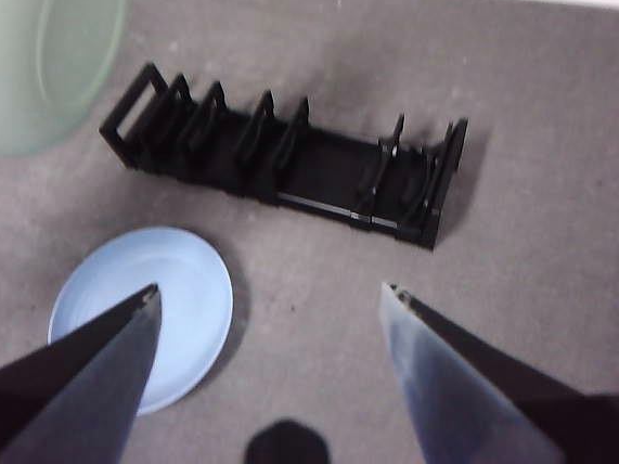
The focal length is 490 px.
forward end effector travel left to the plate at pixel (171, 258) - 15 in.
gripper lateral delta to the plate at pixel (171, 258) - Left by 5 in.
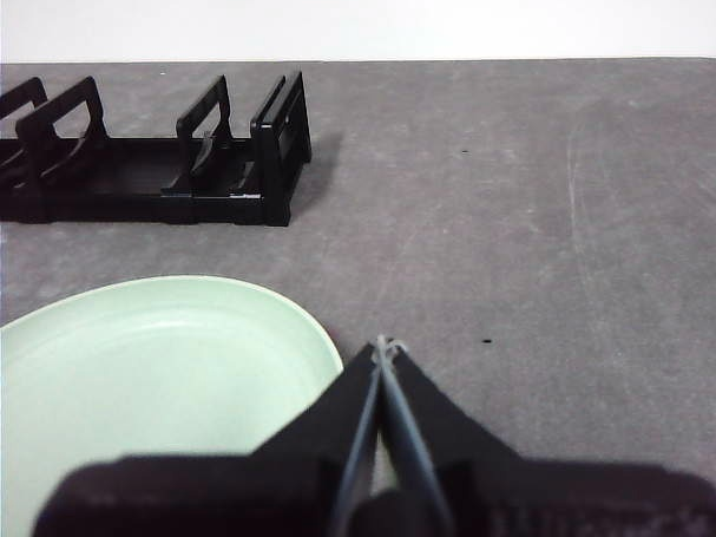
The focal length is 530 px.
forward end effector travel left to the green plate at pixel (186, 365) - 5 in.
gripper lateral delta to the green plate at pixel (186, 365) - Left by 4 in.
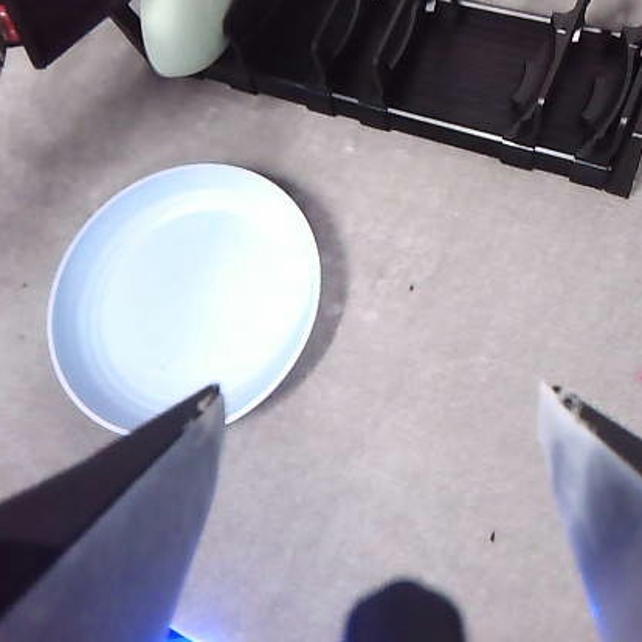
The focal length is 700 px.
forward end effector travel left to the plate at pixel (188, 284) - 14 in.
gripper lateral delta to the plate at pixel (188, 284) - Left by 6 in.
